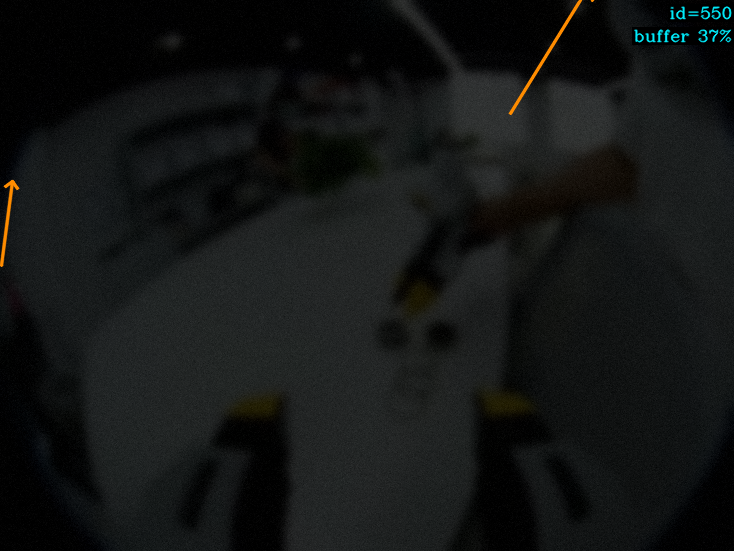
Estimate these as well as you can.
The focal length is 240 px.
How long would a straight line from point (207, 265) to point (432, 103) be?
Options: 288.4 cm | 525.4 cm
525.4 cm

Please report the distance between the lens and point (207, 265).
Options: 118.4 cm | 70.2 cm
70.2 cm

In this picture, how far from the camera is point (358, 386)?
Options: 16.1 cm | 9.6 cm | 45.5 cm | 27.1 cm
27.1 cm

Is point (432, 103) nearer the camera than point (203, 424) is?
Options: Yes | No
No

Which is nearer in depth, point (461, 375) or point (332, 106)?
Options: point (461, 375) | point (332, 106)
point (461, 375)

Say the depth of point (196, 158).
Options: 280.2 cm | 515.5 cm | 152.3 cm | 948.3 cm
152.3 cm

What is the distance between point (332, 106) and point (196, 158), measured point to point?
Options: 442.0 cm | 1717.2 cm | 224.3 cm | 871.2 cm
224.3 cm

